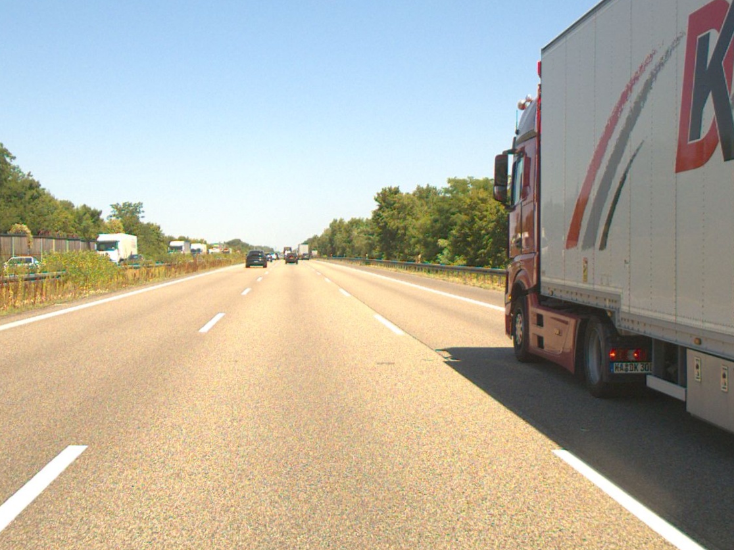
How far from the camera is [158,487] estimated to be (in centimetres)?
660

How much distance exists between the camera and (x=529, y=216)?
603 inches

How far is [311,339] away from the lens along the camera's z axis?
17.8 m

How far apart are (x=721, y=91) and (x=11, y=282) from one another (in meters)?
21.3

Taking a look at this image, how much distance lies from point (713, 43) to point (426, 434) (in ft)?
12.2

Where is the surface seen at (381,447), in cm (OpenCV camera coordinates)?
(10, 124, 807)

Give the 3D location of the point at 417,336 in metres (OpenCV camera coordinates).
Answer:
(0.87, 1.02, 18.52)

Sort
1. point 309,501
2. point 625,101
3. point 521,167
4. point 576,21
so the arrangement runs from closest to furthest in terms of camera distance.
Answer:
1. point 309,501
2. point 625,101
3. point 576,21
4. point 521,167

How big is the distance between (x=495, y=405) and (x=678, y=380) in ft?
5.65

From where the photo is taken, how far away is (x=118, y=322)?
2108cm

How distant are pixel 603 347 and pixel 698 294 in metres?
2.77

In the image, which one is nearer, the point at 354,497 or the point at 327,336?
the point at 354,497

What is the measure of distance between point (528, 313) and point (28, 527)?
10188 mm

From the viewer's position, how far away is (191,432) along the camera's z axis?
8717 millimetres

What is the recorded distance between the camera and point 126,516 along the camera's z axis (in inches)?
232

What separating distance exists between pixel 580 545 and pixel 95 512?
2.66 metres

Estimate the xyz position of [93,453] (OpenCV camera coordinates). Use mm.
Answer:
(-2000, 1244, 7719)

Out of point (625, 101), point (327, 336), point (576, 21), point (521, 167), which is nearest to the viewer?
point (625, 101)

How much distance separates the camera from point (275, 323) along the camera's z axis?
21.4 metres

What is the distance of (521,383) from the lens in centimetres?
1229

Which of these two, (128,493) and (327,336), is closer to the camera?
(128,493)

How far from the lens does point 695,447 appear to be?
27.4ft
